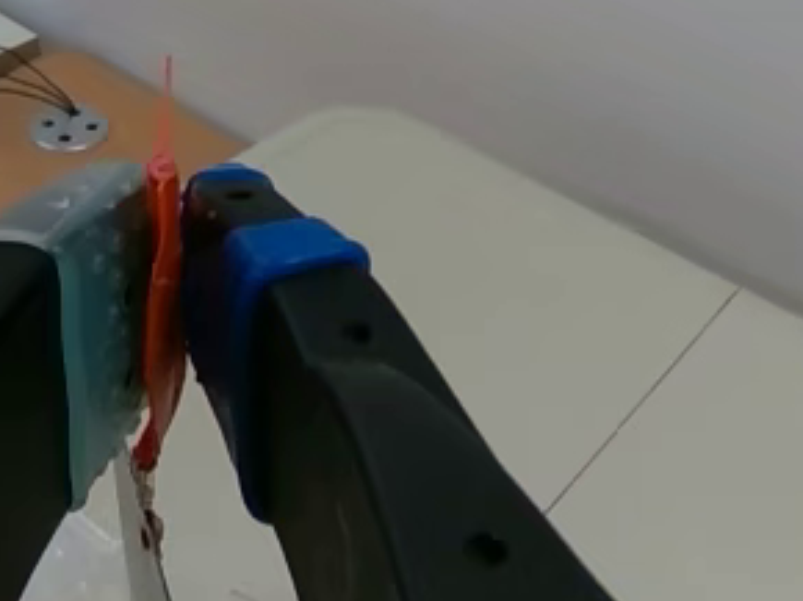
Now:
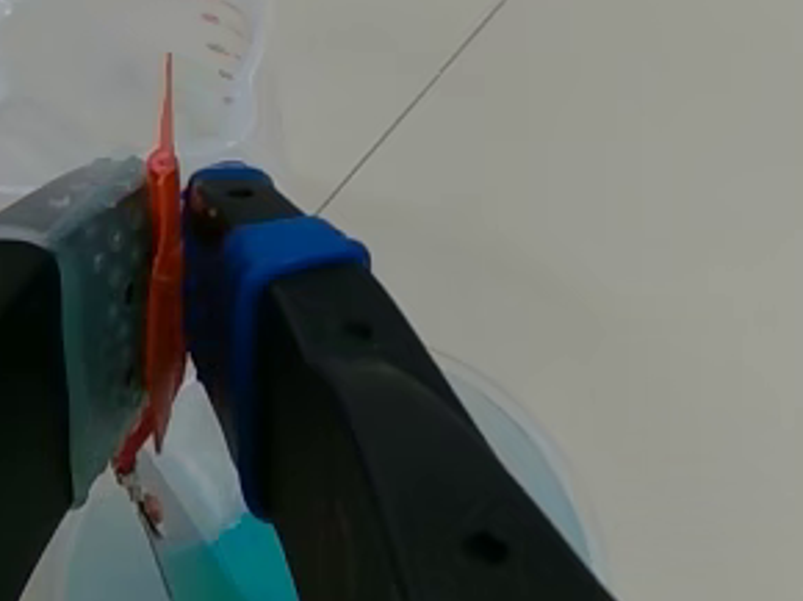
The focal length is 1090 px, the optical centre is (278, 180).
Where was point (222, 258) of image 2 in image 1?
on the gripper
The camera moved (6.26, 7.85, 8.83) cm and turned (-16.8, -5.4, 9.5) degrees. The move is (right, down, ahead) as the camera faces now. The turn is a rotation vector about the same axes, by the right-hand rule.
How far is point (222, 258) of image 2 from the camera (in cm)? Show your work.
Same point in image 1: it moves with the camera, so can't triangulate
Depth by eye ≈ 10.7 cm
